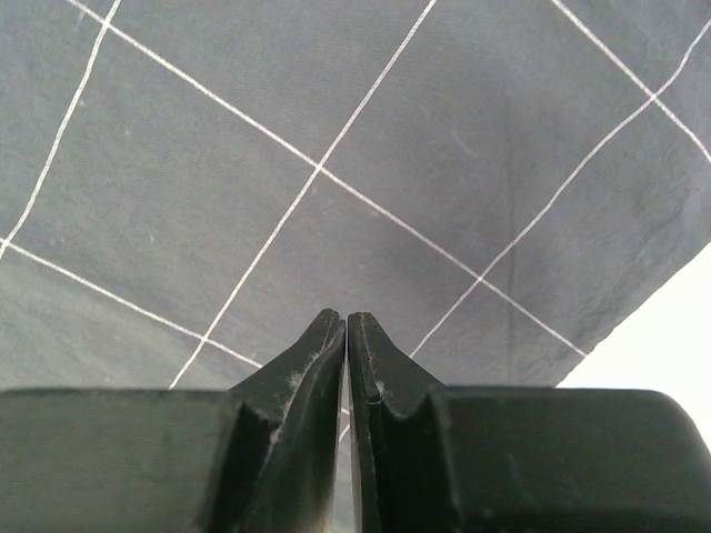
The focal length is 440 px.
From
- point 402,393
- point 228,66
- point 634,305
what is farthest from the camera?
point 634,305

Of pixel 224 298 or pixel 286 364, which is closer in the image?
pixel 286 364

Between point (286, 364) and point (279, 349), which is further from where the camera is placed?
point (279, 349)

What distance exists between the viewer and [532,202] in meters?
0.185

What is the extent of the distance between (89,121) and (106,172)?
20 mm

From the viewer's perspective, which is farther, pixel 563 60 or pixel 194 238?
pixel 194 238

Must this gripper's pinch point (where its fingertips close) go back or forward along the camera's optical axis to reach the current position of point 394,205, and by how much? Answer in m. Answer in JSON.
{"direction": "forward", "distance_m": 0.033}

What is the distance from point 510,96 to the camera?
166 mm

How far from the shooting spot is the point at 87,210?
177 mm

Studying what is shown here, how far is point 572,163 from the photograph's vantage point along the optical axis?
179 millimetres

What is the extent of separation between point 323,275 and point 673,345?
0.591ft

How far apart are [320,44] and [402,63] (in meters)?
0.031

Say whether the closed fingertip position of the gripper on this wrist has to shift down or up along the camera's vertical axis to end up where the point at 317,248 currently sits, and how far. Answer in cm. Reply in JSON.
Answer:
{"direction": "up", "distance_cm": 2.7}

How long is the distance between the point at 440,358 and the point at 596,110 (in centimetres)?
12.7

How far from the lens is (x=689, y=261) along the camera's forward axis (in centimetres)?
20.0

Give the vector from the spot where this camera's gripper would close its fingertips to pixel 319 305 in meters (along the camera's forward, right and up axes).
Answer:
(0.052, -0.014, 0.001)

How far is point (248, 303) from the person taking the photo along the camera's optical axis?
19.9cm

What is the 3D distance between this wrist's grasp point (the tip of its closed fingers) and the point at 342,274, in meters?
0.049

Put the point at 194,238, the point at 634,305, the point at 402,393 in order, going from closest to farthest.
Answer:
the point at 402,393 → the point at 194,238 → the point at 634,305

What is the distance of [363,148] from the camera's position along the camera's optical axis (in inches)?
6.78

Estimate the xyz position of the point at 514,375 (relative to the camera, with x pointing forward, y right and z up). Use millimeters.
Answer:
(223, 81, -55)

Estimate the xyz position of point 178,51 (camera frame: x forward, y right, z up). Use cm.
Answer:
(15.4, -6.3, 7.7)

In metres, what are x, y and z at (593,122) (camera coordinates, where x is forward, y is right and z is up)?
(0.172, 0.094, 0.058)

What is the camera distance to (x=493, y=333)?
0.695 ft

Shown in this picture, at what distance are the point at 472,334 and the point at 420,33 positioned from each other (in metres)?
0.133

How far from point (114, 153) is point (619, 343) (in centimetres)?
24.4

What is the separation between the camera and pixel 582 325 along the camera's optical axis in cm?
21.2
